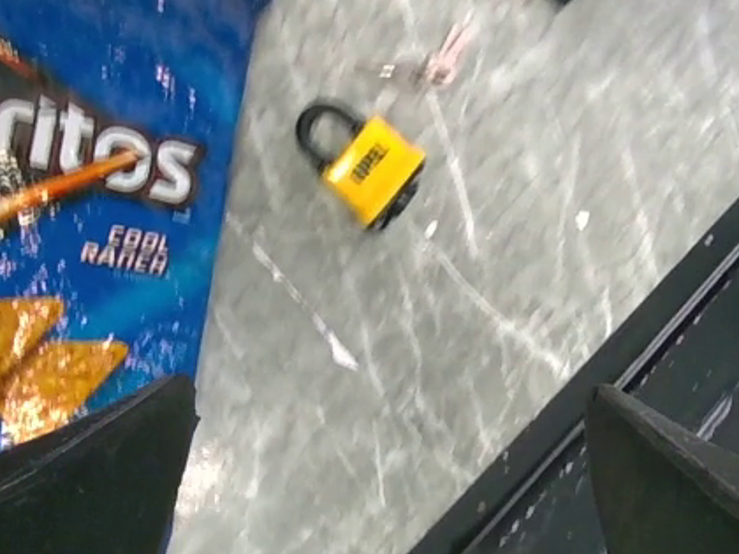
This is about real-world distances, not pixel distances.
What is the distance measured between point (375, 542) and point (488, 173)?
22.4cm

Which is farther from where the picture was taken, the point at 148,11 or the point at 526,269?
the point at 526,269

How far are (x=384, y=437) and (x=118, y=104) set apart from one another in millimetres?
216

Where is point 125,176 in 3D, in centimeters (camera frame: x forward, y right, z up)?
(30.5, -10.4, 4.3)

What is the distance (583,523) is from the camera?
0.428m

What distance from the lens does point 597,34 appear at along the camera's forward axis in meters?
0.437

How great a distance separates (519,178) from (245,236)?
0.169 m

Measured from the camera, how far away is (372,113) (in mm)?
384

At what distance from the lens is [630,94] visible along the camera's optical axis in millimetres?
446

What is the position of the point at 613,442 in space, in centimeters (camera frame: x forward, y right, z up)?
(12.2, 4.5, -3.0)

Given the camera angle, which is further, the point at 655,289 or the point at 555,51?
the point at 655,289

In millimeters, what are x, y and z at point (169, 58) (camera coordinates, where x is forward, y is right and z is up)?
(315, -88, 96)

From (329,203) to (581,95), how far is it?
0.595 feet

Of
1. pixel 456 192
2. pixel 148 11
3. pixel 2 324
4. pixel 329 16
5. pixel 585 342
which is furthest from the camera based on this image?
pixel 585 342

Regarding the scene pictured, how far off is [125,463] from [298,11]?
307 millimetres

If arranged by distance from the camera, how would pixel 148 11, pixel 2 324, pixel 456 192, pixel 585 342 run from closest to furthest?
pixel 2 324 < pixel 148 11 < pixel 456 192 < pixel 585 342

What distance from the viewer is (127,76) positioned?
30.7 centimetres

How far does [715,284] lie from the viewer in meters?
0.475

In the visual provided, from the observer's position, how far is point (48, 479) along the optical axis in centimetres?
9.2

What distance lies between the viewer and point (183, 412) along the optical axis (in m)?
0.143

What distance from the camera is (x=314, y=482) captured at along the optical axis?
371mm

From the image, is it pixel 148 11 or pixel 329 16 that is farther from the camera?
pixel 329 16

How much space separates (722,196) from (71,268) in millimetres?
418
